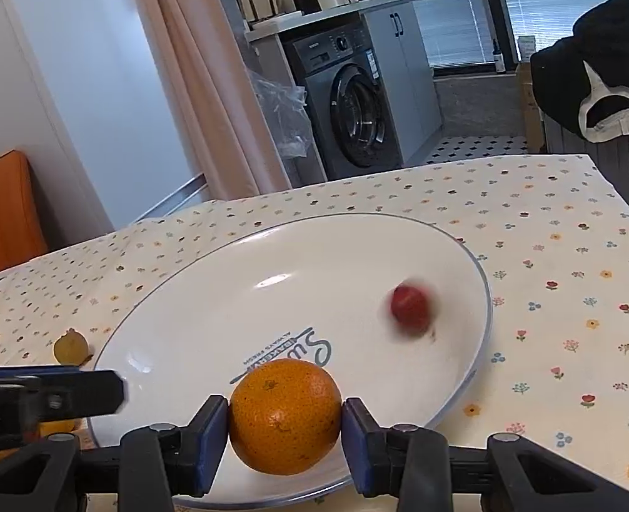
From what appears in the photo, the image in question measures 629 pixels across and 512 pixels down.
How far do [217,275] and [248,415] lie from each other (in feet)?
0.59

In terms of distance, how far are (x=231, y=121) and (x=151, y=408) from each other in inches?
43.32

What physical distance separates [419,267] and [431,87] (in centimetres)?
249.9

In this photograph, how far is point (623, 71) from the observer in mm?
766

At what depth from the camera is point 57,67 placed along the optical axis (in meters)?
0.86

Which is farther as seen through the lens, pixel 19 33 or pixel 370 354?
pixel 19 33

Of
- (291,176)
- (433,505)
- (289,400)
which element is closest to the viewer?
(433,505)

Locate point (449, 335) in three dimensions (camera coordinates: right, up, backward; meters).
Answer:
(0.061, -0.035, -0.200)

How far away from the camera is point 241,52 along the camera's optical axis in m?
1.26

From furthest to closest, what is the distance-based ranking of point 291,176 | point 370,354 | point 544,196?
point 291,176 → point 544,196 → point 370,354

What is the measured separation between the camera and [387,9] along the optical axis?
205.5 cm

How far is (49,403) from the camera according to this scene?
116 mm

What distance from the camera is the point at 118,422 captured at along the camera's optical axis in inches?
7.78

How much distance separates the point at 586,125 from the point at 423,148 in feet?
5.13

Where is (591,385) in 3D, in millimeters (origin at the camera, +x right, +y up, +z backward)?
(123, -54, -174)

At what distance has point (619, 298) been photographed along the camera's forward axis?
21.2cm

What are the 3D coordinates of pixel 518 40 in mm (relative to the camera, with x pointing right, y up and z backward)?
(1108, 1183, -2169)

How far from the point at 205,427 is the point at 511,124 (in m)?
2.65

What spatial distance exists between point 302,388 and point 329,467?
0.146 ft

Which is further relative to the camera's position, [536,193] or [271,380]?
[536,193]

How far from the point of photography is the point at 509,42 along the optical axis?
2.23 m

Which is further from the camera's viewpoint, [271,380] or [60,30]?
[60,30]

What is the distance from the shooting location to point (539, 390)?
18.2cm
